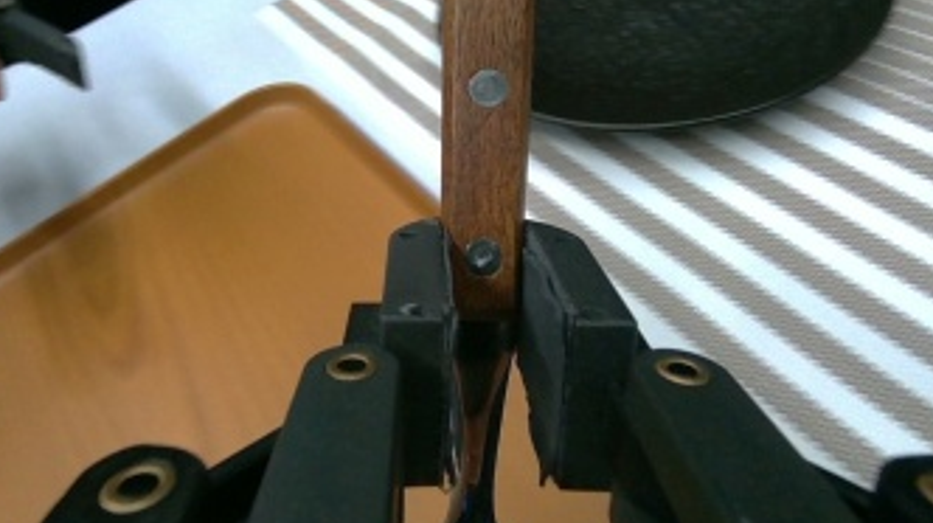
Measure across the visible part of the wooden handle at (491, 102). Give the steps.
Actual size ≈ 1.1 cm
Edges: (446, 101), (530, 103)
Apparent size = √((530 − 446)² + (103 − 101)²) = 84 px
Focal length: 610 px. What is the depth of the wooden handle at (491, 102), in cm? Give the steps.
Depth = focal length × actual size ÷ apparent size = 610 × 1.1 ÷ 84 = 8.0 cm
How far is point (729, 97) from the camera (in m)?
0.251
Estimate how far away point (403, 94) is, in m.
0.331
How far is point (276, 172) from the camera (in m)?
0.313
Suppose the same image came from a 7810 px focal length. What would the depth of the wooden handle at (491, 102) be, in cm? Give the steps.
Depth = focal length × actual size ÷ apparent size = 7810 × 1.1 ÷ 84 = 102.3 cm
